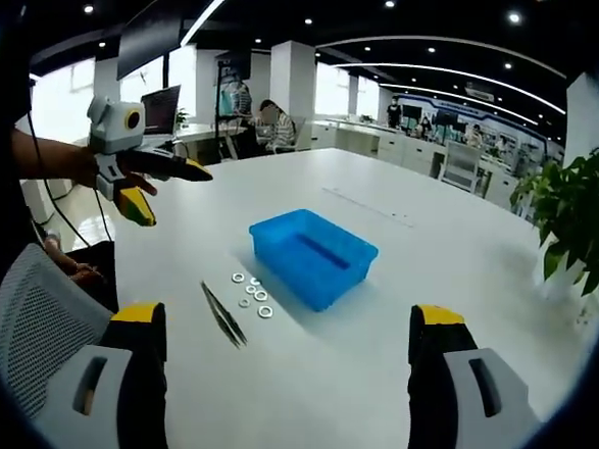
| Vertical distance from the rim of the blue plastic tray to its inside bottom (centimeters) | 5.2 cm |
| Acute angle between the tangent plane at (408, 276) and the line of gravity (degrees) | 90 degrees |
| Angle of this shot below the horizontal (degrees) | 30 degrees |
